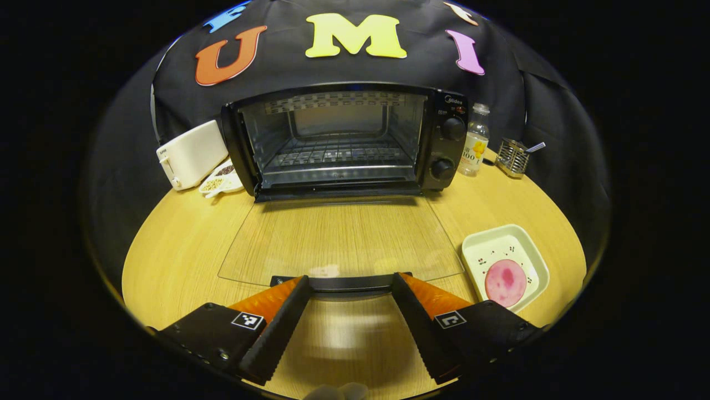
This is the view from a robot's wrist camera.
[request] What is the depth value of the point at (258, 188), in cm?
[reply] 24.1 cm
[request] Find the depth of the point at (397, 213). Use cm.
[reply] 24.0 cm
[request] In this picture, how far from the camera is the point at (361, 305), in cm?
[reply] 14.1 cm
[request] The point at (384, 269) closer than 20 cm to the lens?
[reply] yes
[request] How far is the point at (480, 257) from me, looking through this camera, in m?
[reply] 0.165 m
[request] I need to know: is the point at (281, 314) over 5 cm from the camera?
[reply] yes
